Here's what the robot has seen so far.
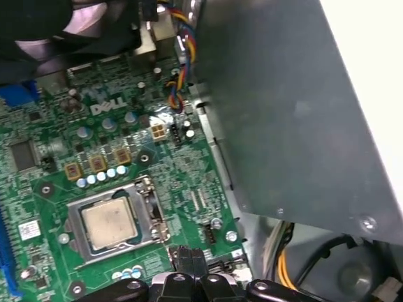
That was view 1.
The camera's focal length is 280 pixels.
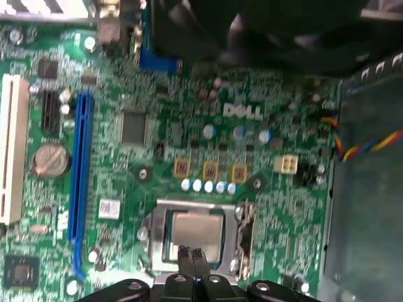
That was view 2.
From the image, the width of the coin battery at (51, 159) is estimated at 2.3 centimeters.
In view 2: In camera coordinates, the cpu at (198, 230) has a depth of 17.7 centimeters.
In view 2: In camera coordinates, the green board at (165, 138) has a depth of 17.9 centimeters.
